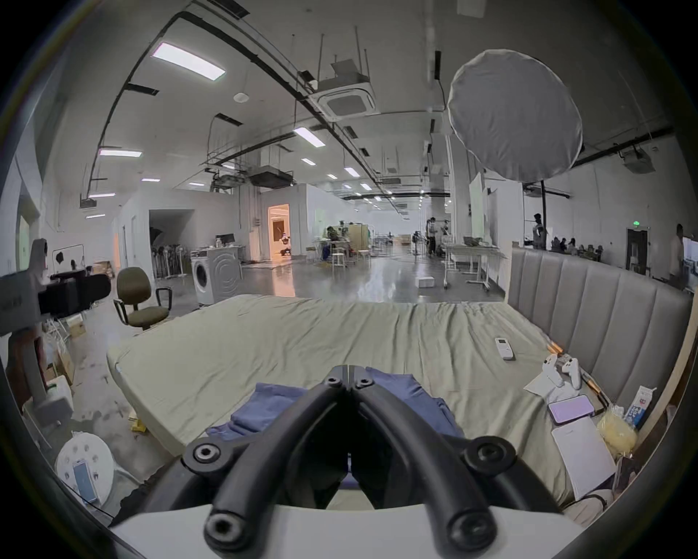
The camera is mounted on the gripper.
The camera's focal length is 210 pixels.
Say whether the point at (239, 433) is located less than 20 cm from the camera that shot this. Answer yes or no.

no

How far is the point at (322, 343) from the point at (526, 293) in cm? Roughly is fine. Number only.

103

quick q: the point at (322, 343) under 41 cm from the cam? Answer yes or no.

no

Does the point at (267, 393) appear deeper in the image than the point at (526, 293)? Answer yes or no.

no

From where this photo was taken, how far away is the point at (383, 143) in cm? Roughly is fine. Number only.

650

For this image, is the camera closer to the point at (260, 107) or not, when compared with the point at (277, 150)? Answer yes or no.

yes

Now find how far the point at (239, 433) is from the point at (383, 143). Give it in cm. Roughly is fine. Number only.

830

